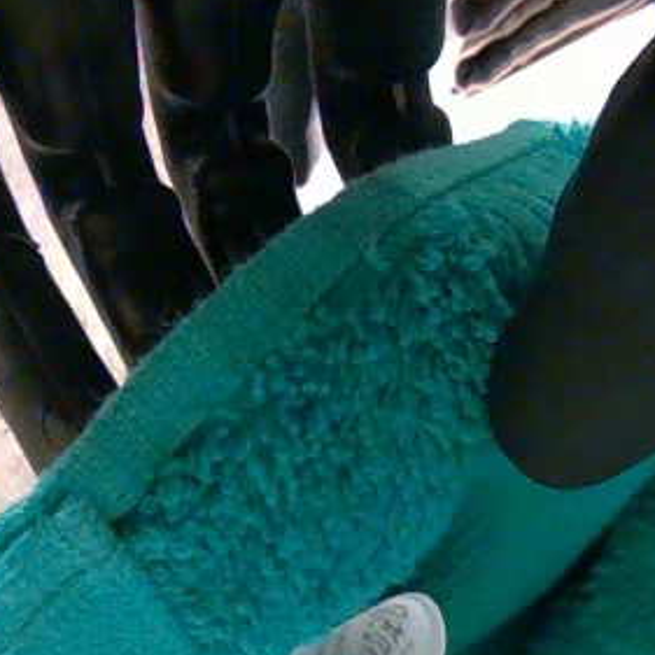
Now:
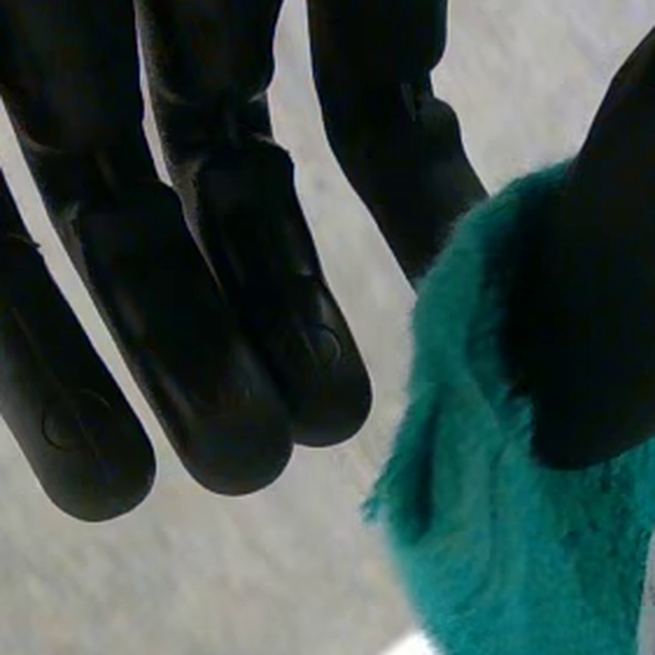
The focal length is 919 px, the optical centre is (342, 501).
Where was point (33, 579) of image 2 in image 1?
out of view
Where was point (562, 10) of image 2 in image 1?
out of view
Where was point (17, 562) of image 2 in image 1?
out of view
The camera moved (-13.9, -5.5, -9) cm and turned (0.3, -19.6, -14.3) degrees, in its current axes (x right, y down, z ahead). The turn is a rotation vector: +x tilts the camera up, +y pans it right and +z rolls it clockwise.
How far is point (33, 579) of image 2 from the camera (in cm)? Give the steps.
In image 1: out of view, so can't triangulate
Depth by eye ≈ 69.7 cm
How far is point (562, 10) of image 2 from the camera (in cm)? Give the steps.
In image 1: out of view, so can't triangulate
Depth by eye ≈ 81.3 cm
